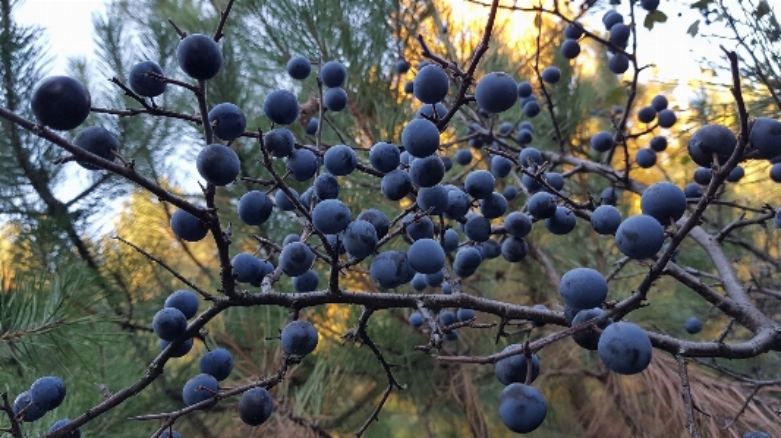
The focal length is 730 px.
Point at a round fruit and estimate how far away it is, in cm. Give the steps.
Location: (60, 103)
Opposite edges: (31, 100), (90, 104)
Size in the image = sqrt((90 - 31)^2 + (104 - 100)^2) = 59 px
Real size: about 1.3 cm
Distance from the camera = focal length * real size / size in the image = 730 * 1.3 / 59 = 16.1 cm
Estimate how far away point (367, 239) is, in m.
0.202
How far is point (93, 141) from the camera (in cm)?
18.0
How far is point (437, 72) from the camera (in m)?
0.213
